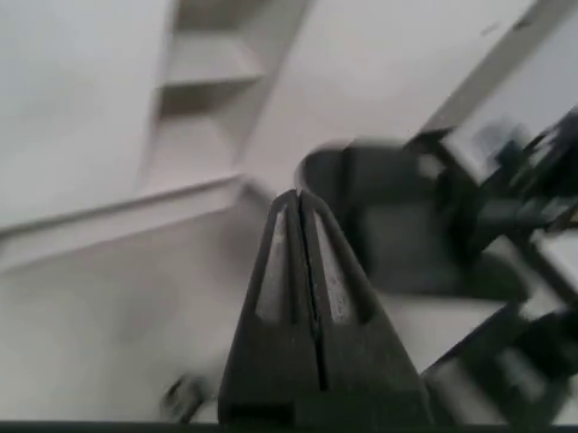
So how far away from us is the surface at (x=21, y=140) in this picture? I need it in millimetres. Roughly is fine. Spell it out.
Answer:
Three hundred thirty-four millimetres.
The surface at (x=1, y=105) nearer to the lens than the surface at (x=141, y=88)? Answer yes or no.
Answer:
Yes.
need distance the surface at (x=86, y=58) to the surface at (x=53, y=25)
I need it in millimetres. Roughly is fine. Spell it out.
Answer:
Thirty-seven millimetres.
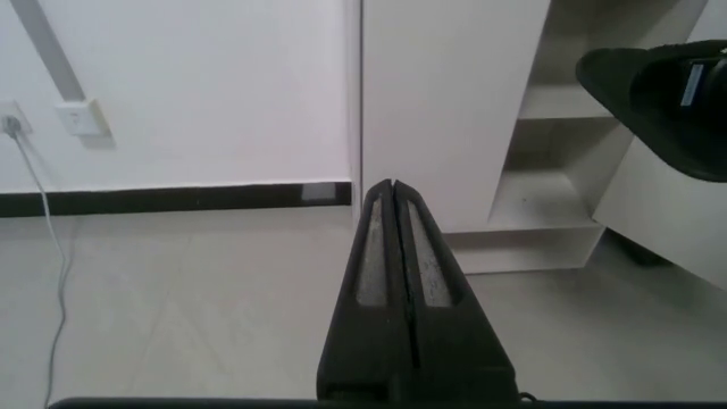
So how far away from us is the surface at (x=450, y=77) in this picture? I need it in millimetres. Roughly is fine. Spell it out.
Answer:
Four hundred sixteen millimetres.
The surface at (x=364, y=44) nearer to the lens than the surface at (x=561, y=360)? Answer yes or no.
Answer:
Yes.
need distance the surface at (x=561, y=360) to the surface at (x=286, y=127)
I need it in millimetres. Roughly is fine. Spell it out.
Answer:
Five hundred seventy-seven millimetres.
